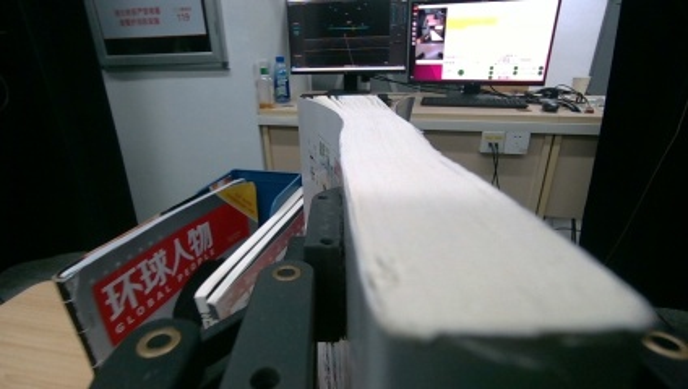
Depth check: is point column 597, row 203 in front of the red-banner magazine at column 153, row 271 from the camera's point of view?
nope

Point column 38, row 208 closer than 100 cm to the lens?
nope

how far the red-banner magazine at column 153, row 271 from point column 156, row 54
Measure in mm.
about 1543 mm

